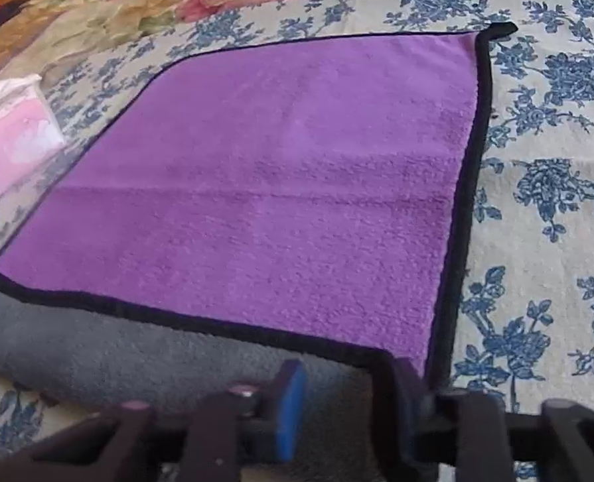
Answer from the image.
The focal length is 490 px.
Distance from the surface at <139, 358> to the surface at <584, 176>? I need it in cm. 20.6cm.
If I'm looking through this camera, how far away is the surface at <282, 55>? I need it in cm. 36.0cm.
Tell me the distance from the camera to the surface at <368, 452>. I need it in cm. 12.2cm.
Let me check the distance from the surface at <282, 55> to the surface at <373, 455>. I need it in cm. 31.3cm.
Report the depth value at the surface at <139, 358>. I need it in cm. 18.2cm.
